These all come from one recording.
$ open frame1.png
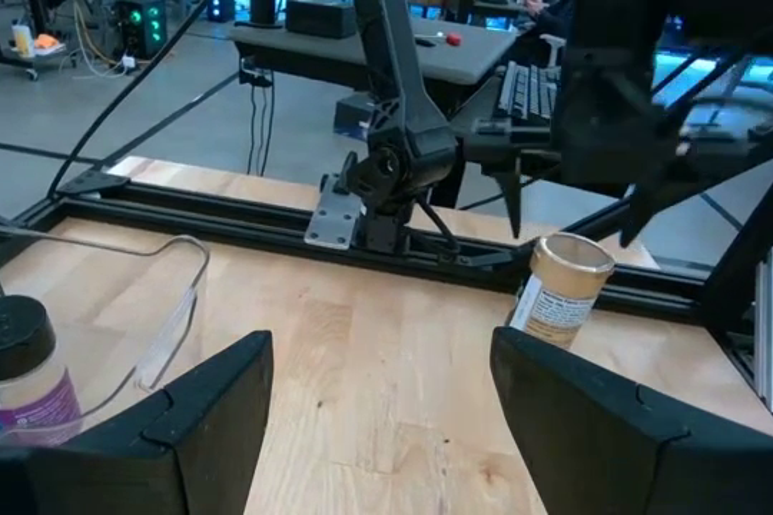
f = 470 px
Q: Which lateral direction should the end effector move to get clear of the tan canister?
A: Left.
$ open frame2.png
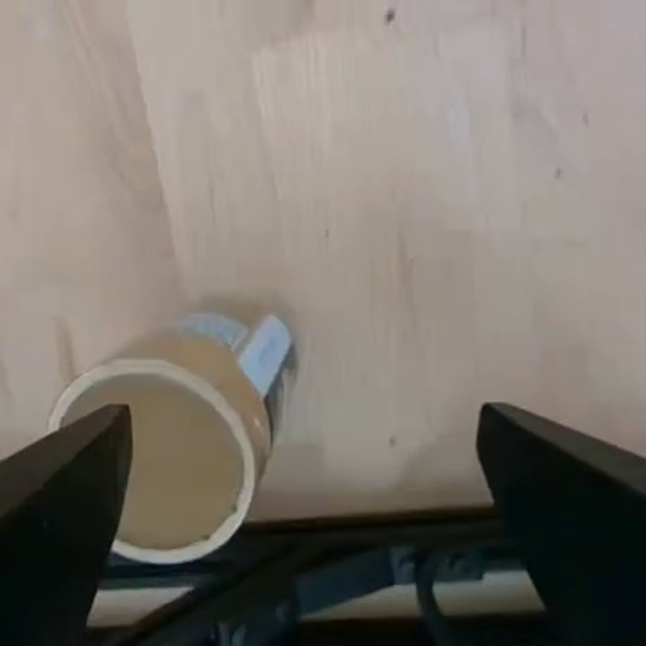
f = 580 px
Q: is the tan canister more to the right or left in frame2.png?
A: Left.
